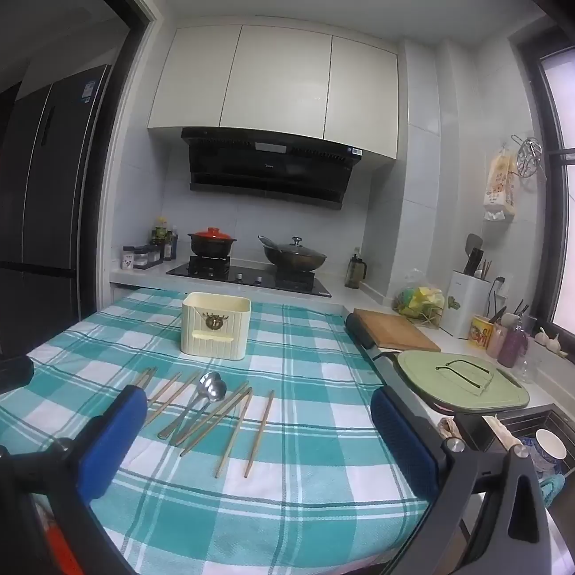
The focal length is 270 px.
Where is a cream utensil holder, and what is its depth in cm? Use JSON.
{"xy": [214, 320], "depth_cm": 59.9}
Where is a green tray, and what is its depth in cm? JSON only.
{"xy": [465, 384], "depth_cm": 44.8}
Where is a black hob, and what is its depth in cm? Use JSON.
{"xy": [204, 268], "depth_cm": 129.3}
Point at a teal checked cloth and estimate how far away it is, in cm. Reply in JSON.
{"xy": [324, 500], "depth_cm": 28.0}
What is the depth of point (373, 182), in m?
1.36
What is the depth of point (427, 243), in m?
1.04
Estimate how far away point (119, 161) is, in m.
0.92
